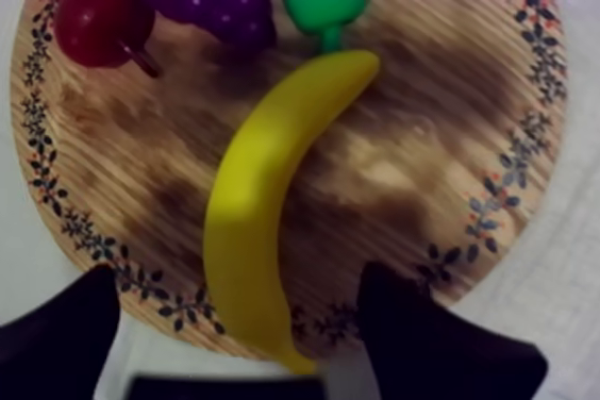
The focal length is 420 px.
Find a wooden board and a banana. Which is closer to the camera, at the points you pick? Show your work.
Wooden board: at (98, 133), depth ≈ 21.4 cm
Banana: at (257, 202), depth ≈ 16.5 cm
Depths: 16.5 < 21.4
Closer to the camera: banana
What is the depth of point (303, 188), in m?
0.193
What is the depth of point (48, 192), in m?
0.220
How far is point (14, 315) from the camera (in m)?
0.257
